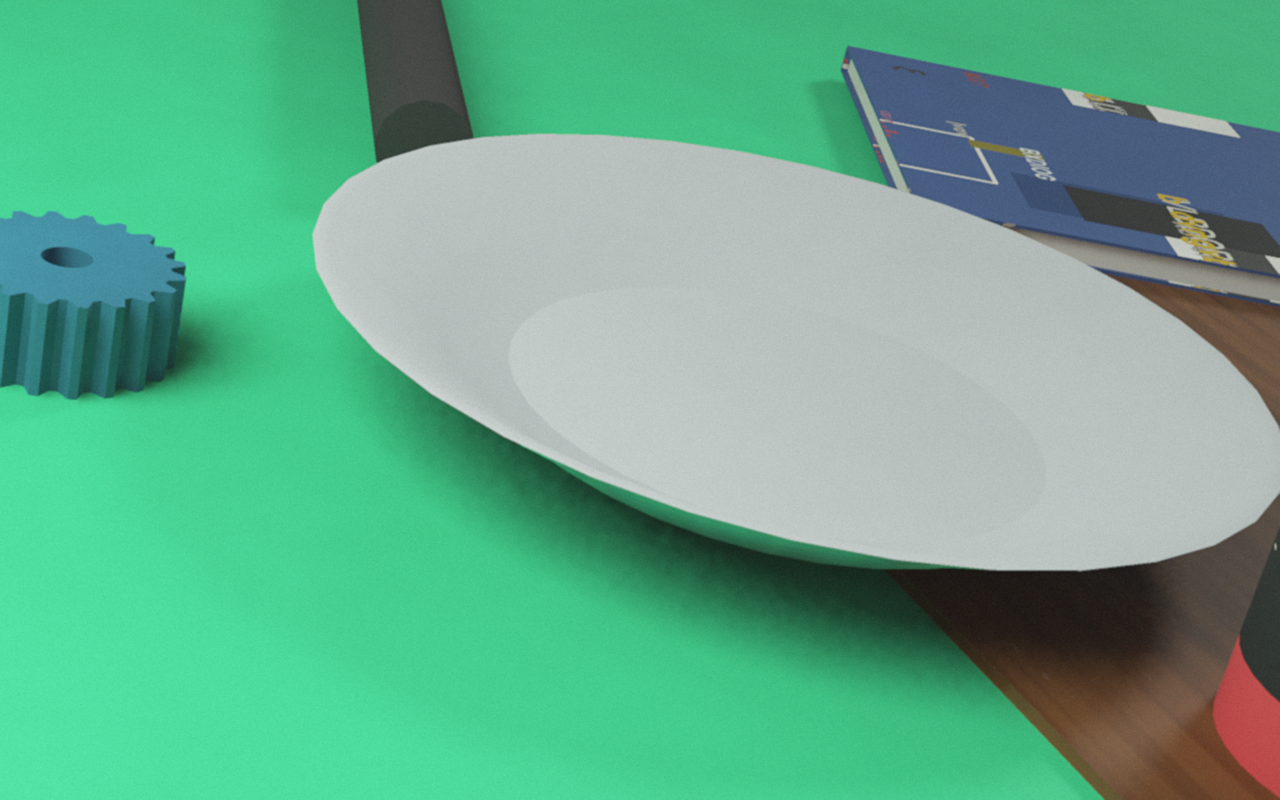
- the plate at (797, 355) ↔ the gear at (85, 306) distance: 6.4 inches
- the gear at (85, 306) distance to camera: 16.4 inches
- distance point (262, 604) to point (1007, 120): 15.3 inches
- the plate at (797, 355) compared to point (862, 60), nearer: the plate at (797, 355)
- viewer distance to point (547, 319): 19.3 inches
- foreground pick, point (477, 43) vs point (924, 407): point (924, 407)
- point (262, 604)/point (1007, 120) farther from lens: point (1007, 120)
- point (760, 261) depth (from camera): 21.2 inches
